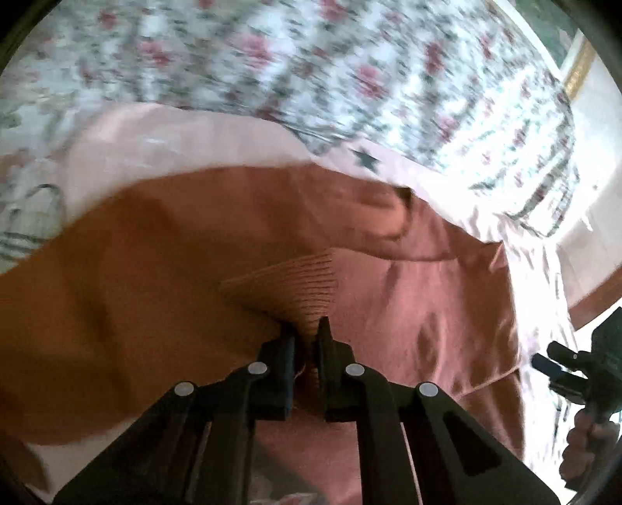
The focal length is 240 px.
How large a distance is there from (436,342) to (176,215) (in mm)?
260

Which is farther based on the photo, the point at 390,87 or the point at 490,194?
the point at 490,194

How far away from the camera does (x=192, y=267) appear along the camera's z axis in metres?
0.15

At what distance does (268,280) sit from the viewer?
13.6cm

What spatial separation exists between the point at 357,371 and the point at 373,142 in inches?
12.78

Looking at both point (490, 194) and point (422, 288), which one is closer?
point (422, 288)

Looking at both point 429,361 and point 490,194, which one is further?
point 490,194

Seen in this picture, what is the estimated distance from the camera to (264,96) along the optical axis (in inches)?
10.00

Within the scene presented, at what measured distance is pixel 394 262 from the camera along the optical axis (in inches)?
8.91

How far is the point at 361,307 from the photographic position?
7.45 inches

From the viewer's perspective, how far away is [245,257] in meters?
0.17

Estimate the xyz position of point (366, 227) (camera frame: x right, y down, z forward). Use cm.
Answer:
(5.9, -3.5, 23.1)

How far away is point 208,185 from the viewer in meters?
0.19

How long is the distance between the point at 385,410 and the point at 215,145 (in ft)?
0.88

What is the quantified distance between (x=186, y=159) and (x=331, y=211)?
158mm

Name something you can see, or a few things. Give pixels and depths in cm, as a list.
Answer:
- floral bedspread (311,58): 20.7 cm
- pink cloth (175,140): 21.1 cm
- rust-orange knit sweater (156,272): 14.2 cm

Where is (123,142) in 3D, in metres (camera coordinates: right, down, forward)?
(-0.202, -0.133, 0.183)

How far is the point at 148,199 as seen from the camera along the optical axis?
15.6cm
